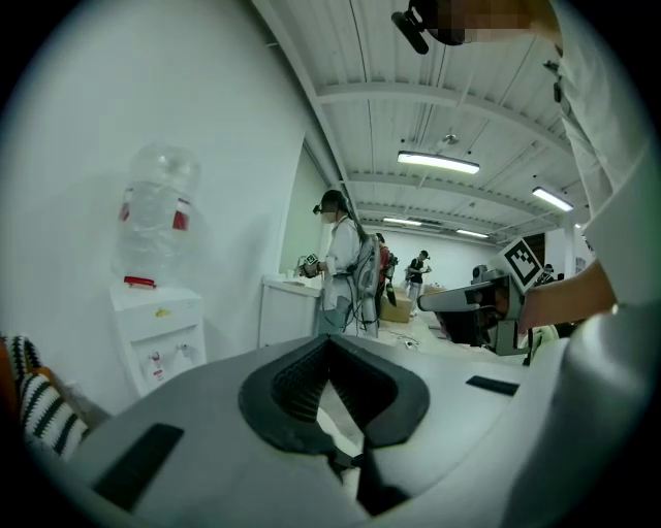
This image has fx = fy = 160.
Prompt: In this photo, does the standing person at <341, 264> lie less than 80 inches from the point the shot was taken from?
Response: Yes.

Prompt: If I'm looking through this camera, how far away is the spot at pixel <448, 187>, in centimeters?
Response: About 242.0 centimeters.

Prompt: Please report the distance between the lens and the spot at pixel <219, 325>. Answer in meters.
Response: About 0.879 meters.

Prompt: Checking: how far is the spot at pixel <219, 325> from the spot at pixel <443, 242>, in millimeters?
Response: About 5643 millimeters.

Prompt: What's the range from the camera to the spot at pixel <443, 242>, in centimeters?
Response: About 423.4 centimeters.

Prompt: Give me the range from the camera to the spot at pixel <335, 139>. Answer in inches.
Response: About 74.1 inches.

